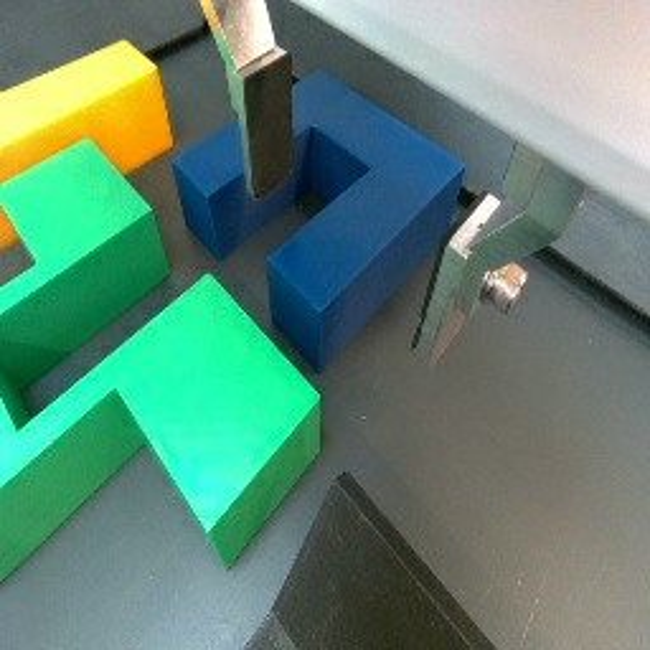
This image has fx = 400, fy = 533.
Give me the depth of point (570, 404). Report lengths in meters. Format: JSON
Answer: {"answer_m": 0.162}
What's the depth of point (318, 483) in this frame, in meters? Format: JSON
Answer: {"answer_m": 0.145}
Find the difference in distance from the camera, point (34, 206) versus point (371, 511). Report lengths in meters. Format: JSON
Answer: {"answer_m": 0.065}
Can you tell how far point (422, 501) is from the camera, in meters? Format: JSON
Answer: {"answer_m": 0.142}
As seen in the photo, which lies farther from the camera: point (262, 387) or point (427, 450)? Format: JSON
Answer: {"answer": "point (427, 450)"}
